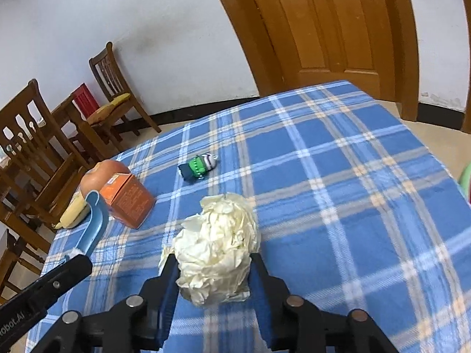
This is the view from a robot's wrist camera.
For the small green toy versus the crumpled white paper ball in the camera frame, the vertical direction is up.
the small green toy is the destination; in depth from the camera, the crumpled white paper ball goes farther
